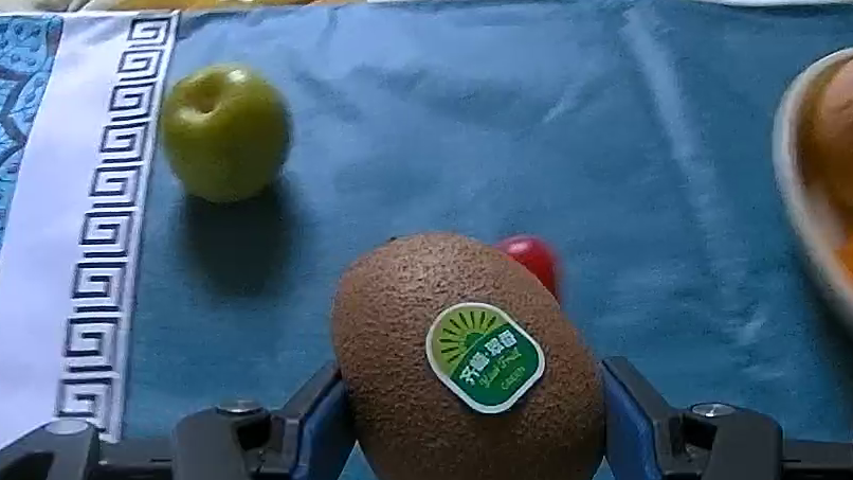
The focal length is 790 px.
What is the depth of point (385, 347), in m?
0.14
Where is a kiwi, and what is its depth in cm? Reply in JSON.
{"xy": [459, 465], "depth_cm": 12.8}
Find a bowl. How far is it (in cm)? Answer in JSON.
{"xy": [818, 255], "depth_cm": 28.1}
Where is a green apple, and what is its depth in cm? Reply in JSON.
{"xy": [224, 117], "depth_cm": 28.5}
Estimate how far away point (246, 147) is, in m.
0.29
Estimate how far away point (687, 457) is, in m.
0.11
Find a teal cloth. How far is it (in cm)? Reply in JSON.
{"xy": [612, 130], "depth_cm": 35.8}
